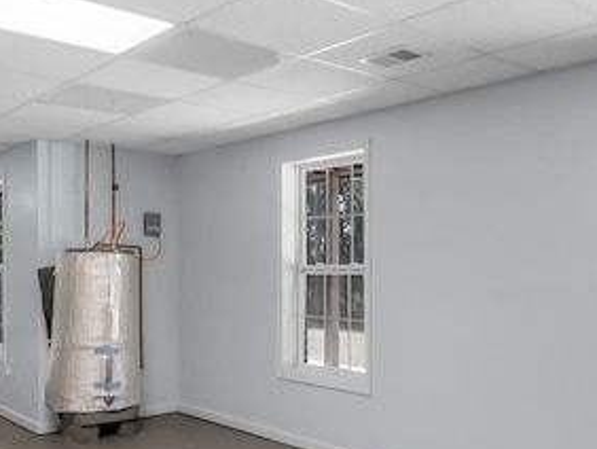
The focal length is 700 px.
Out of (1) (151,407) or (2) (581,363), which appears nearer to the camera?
(2) (581,363)

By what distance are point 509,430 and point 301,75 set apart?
2.20m

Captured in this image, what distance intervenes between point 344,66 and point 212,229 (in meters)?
2.64

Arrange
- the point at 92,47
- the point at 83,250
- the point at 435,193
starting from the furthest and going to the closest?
the point at 83,250
the point at 435,193
the point at 92,47

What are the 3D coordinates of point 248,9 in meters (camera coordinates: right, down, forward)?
(-0.19, -0.85, 2.88)

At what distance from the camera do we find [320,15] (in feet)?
9.65

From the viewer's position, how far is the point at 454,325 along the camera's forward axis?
13.2 feet

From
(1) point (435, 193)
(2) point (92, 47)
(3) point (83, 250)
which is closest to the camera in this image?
(2) point (92, 47)

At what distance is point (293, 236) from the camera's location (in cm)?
535

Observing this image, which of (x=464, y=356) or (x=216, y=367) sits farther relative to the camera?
(x=216, y=367)

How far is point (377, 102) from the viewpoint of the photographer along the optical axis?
14.3ft

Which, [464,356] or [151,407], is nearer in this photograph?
[464,356]

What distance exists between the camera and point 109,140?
224 inches

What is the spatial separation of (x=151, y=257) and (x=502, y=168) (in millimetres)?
3359

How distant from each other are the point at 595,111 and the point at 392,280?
157 cm

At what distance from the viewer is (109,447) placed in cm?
502

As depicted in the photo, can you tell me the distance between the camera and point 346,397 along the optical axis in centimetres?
467

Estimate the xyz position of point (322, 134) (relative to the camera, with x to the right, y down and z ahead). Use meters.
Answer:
(0.18, -0.62, 4.99)

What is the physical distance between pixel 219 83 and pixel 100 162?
7.44ft

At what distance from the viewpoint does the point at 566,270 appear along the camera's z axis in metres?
3.50

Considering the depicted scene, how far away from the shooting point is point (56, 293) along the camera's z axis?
538cm

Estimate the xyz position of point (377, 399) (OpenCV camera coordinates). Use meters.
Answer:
(0.51, 1.13, 4.44)

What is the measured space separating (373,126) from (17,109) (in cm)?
226
